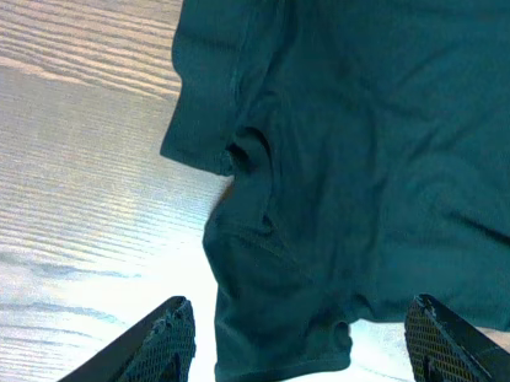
Side offset from my fingertips to the T-shirt near column 436, row 108? Answer in a sentence.
Answer:
I'd say 6.0 inches to the right.
Could you estimate how far the T-shirt near column 436, row 108 is from the camera? Tell me briefly.
Answer:
Somewhere near 17.6 inches.
